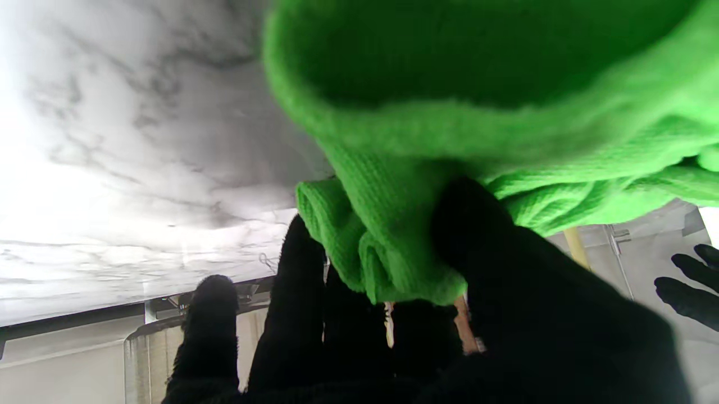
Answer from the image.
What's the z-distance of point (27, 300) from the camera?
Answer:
24.2 centimetres
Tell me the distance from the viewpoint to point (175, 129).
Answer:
7.0 centimetres
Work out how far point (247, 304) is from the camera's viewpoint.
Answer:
51.1 centimetres
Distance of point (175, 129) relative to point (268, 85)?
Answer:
2.6 centimetres
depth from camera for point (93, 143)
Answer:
6.8 centimetres
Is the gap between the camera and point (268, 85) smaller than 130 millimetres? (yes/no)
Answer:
yes
